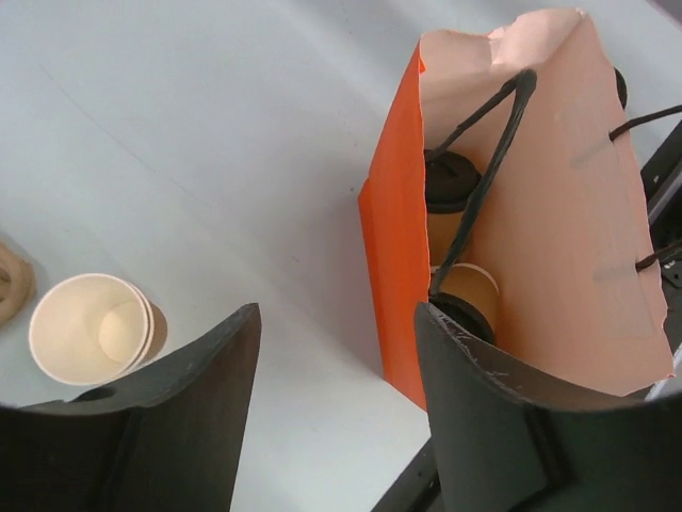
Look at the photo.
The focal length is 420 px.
Query: Point to the bag.
Result: (394, 245)
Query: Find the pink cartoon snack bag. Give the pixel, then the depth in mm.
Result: pink cartoon snack bag not visible
